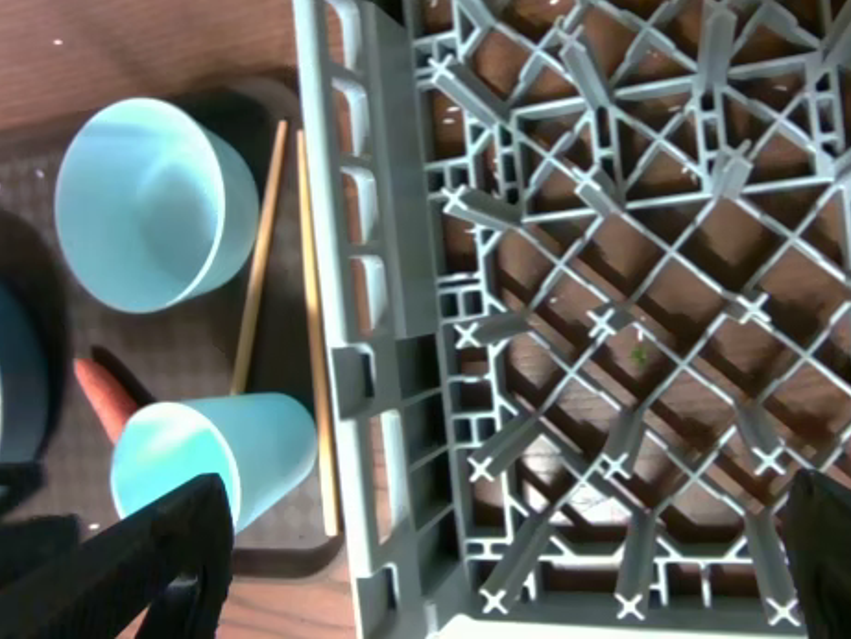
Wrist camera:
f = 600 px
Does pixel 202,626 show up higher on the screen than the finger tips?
No.
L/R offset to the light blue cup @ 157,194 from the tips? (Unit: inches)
For the light blue cup @ 157,194: 9.0 in to the left.
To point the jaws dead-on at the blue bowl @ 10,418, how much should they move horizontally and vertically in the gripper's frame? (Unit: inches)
The sideways and vertical offset from the gripper's axis to the blue bowl @ 10,418 is 12.9 in to the left and 6.1 in down.
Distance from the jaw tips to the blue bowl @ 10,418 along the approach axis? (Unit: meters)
0.244 m from the fingertips.
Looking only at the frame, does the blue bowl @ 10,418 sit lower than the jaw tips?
No.
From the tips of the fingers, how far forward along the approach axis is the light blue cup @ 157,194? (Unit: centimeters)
29.7 cm from the fingertips.
